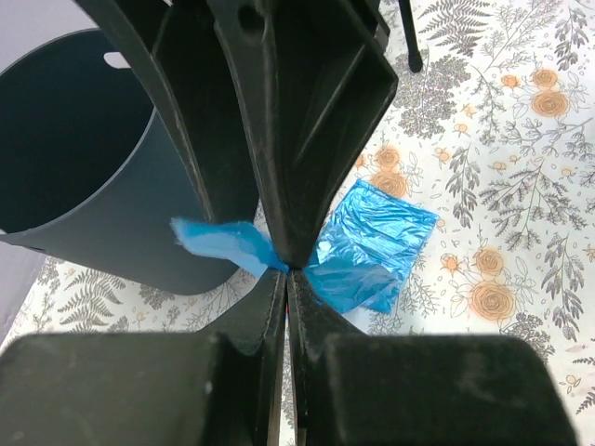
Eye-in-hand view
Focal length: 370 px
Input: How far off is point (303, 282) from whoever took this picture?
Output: Roughly 11.7 centimetres.
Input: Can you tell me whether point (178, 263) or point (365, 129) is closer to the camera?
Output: That's point (365, 129).
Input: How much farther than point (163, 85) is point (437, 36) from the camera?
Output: 39.5 centimetres.
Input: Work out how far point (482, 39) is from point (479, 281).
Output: It's about 34.7 centimetres.
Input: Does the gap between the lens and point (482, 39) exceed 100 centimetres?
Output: No.
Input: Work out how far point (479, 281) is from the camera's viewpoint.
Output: 38.1 centimetres.
